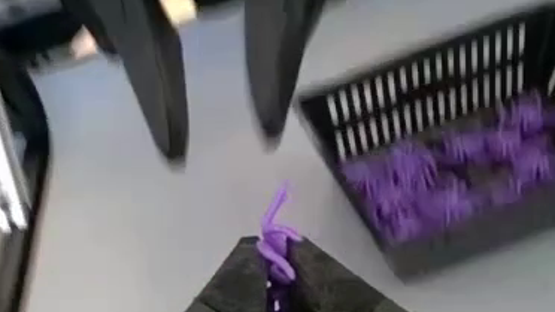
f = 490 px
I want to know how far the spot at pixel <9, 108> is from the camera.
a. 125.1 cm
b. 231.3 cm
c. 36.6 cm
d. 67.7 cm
c.
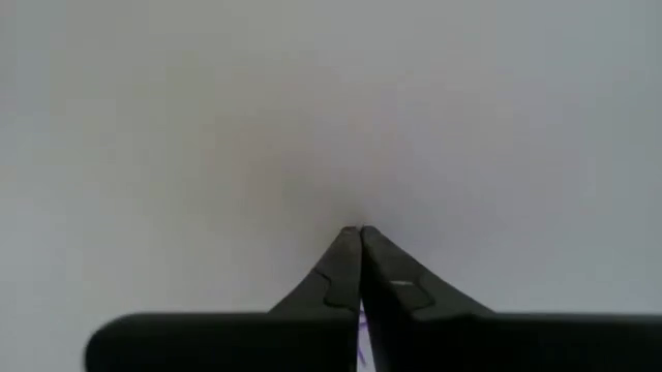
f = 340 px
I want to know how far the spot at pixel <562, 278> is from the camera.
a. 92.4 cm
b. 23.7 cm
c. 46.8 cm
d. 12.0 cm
d.
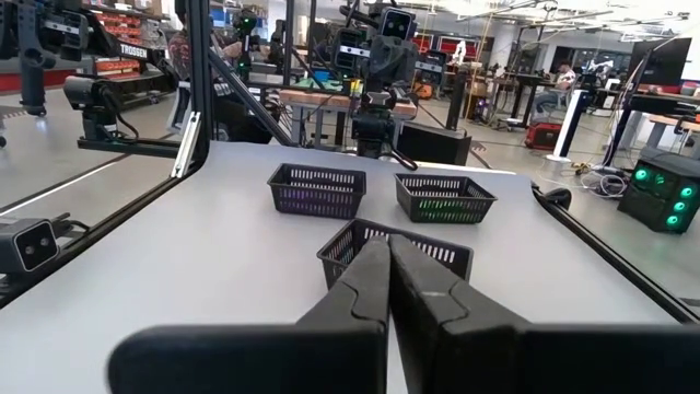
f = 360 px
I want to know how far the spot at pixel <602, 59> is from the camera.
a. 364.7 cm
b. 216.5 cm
a.
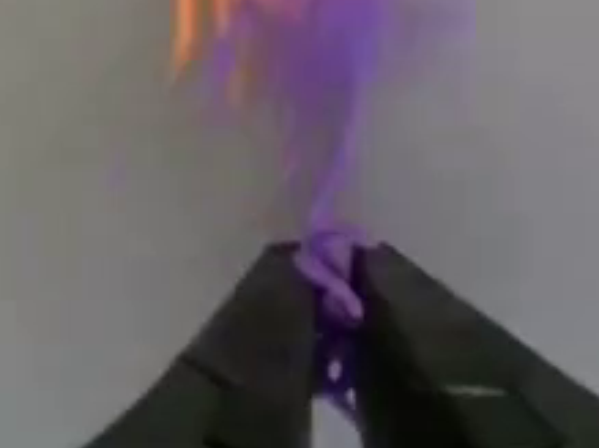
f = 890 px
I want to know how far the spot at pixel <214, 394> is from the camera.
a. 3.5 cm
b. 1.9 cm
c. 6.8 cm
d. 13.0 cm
c.
